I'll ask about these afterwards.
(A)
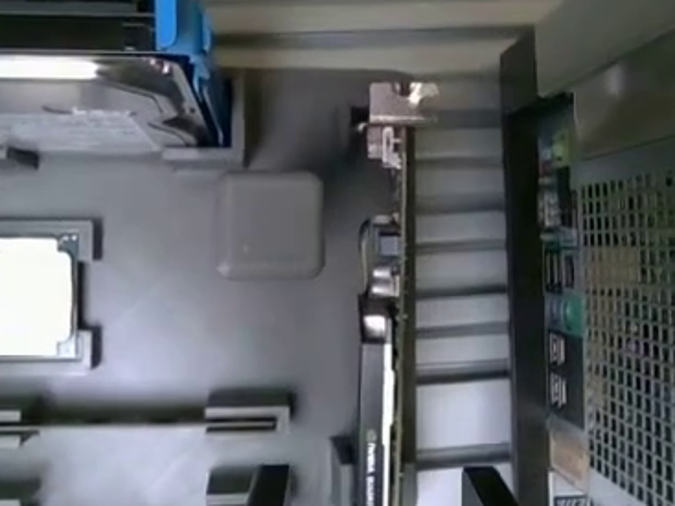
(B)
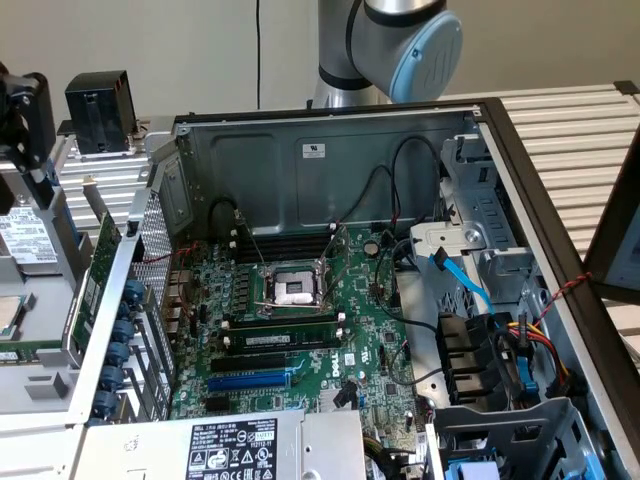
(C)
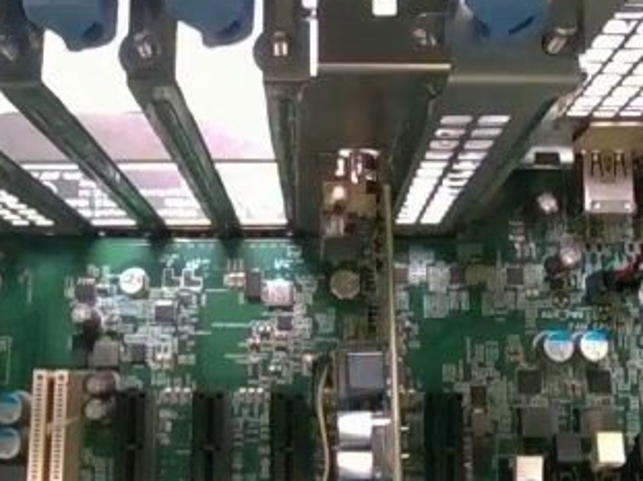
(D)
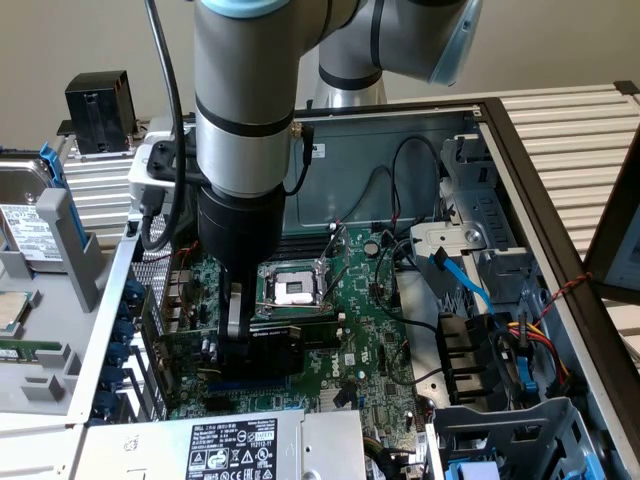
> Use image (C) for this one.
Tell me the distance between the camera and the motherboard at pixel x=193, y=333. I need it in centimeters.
~22.1 cm
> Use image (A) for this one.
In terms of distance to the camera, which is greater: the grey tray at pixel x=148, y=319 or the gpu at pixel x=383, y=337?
the grey tray
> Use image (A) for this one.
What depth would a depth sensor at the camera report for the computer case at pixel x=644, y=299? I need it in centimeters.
~24.4 cm
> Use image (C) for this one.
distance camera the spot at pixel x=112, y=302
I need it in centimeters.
~22.3 cm
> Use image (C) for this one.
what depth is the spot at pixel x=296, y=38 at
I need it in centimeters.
~12.2 cm
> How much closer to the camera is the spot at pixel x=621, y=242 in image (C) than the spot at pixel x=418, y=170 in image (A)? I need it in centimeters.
11.6 cm
